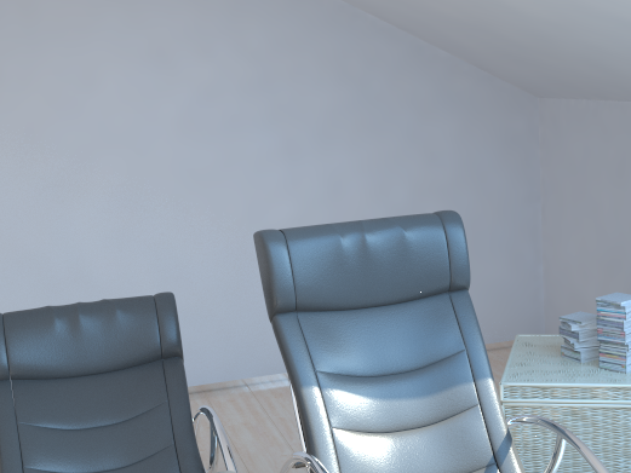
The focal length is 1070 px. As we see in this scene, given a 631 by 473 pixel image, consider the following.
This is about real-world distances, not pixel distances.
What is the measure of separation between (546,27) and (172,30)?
211 cm

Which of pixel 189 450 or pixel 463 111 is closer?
pixel 189 450

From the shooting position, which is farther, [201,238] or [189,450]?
[201,238]

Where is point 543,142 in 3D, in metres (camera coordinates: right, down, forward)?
(1.35, -0.56, 6.37)

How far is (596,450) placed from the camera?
4192mm

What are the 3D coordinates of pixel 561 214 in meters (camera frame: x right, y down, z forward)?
(1.43, -0.13, 6.23)

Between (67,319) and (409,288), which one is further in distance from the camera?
(67,319)

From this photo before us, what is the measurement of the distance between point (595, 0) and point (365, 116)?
2.32 metres

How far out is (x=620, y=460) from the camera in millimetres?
4161

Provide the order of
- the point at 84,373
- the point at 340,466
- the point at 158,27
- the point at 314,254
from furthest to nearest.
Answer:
the point at 158,27, the point at 84,373, the point at 314,254, the point at 340,466

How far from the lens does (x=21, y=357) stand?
3.99 m

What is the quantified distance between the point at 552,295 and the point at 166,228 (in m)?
2.35

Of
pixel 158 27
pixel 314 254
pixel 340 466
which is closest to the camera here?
pixel 340 466

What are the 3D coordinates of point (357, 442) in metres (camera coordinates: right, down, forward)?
(0.14, 0.66, 3.44)

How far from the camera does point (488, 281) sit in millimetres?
6461

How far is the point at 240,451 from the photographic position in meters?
5.11

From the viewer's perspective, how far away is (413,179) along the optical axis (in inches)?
246

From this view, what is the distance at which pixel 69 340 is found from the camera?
4.07 metres

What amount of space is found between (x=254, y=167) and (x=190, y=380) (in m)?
1.26

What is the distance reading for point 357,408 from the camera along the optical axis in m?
3.50

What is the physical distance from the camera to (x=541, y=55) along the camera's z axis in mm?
5197

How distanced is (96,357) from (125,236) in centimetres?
188

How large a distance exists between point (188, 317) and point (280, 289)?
8.23 feet
